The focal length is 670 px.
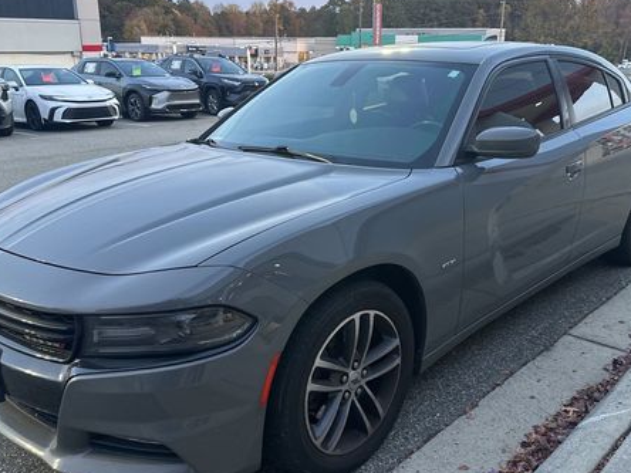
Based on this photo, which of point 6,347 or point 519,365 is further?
point 519,365

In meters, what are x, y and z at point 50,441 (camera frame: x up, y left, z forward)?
(-0.68, 0.88, 2.25)

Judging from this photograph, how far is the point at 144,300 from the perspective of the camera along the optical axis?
204cm

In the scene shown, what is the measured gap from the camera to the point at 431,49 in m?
3.72

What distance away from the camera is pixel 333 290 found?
240 cm

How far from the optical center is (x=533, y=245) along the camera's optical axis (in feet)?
11.5

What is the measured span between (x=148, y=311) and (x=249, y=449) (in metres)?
0.60

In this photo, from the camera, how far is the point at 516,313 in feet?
13.6

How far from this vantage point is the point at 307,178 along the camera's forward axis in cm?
287

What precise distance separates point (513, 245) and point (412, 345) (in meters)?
0.89

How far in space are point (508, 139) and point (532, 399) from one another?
1231mm

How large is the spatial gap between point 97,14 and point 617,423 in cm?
4913

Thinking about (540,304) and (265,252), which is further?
(540,304)

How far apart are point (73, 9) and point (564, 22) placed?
56.9m

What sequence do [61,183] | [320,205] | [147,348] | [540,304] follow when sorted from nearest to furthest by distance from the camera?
[147,348] < [320,205] < [61,183] < [540,304]

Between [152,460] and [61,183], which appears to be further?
[61,183]

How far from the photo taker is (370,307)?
252 centimetres

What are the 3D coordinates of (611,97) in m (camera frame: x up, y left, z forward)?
(0.96, -2.04, 4.53)

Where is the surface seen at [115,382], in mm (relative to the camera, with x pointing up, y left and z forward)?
(-444, 604, 2040)

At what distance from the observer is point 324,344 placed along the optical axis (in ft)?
7.73

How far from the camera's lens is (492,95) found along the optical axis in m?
3.34

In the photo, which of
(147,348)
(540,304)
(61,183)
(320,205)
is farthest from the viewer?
(540,304)

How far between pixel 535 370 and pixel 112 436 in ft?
7.17
